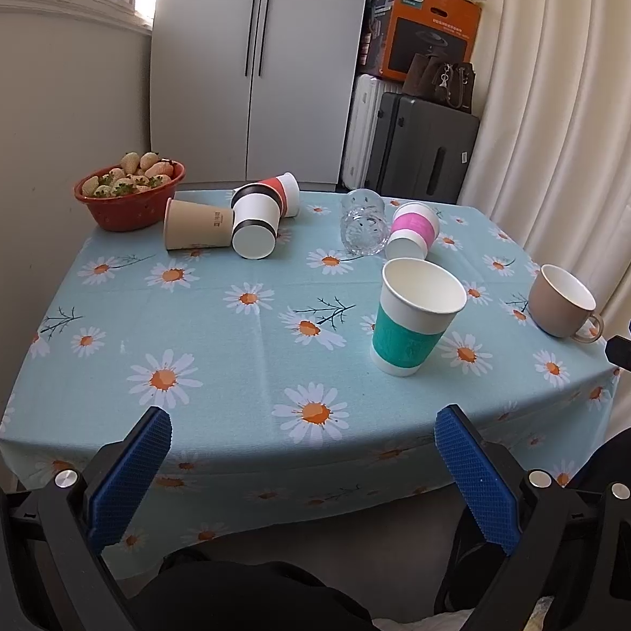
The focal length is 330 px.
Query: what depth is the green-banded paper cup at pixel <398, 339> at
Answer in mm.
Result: 273 mm
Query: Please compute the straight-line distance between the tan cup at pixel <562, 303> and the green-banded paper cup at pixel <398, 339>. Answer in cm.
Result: 26.5 cm
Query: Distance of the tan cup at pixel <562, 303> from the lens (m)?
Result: 0.338 m
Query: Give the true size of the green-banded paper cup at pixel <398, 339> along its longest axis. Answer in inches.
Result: 4.2 in
